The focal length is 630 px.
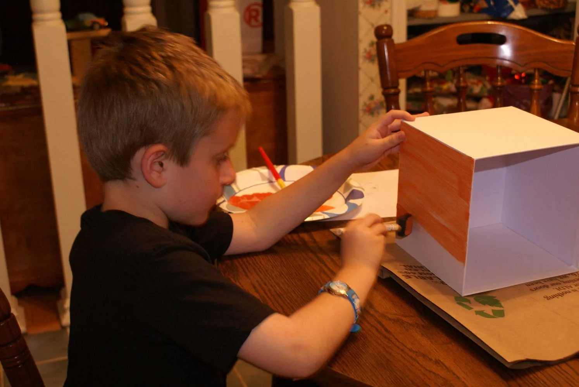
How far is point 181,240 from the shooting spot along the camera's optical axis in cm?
80

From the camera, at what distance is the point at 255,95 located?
2.13 m

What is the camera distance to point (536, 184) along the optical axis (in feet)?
3.08

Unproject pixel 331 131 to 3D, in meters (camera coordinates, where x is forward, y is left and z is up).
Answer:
(2.28, -0.15, 0.22)

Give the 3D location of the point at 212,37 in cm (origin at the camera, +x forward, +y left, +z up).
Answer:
(181, 22, 45)

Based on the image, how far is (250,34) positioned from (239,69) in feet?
1.07

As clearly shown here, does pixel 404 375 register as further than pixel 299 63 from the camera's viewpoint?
No

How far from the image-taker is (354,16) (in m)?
2.00

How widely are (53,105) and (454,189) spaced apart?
1.28 m

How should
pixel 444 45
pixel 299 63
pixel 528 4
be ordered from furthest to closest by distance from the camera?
pixel 528 4 > pixel 299 63 > pixel 444 45

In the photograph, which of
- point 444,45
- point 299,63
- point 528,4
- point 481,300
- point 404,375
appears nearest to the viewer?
point 404,375

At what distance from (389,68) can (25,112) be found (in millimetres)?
1111

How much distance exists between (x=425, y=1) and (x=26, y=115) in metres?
1.34

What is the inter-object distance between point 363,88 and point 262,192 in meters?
0.94

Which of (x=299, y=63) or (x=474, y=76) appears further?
(x=474, y=76)

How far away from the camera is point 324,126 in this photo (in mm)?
2318

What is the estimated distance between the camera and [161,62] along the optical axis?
81cm

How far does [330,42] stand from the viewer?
2.18 meters

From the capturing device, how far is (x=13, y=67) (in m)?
2.09

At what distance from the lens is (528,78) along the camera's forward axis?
7.91ft

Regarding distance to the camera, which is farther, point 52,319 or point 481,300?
point 52,319

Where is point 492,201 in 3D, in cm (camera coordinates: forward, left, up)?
(102, -33, -1)

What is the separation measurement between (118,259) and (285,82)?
4.76 feet
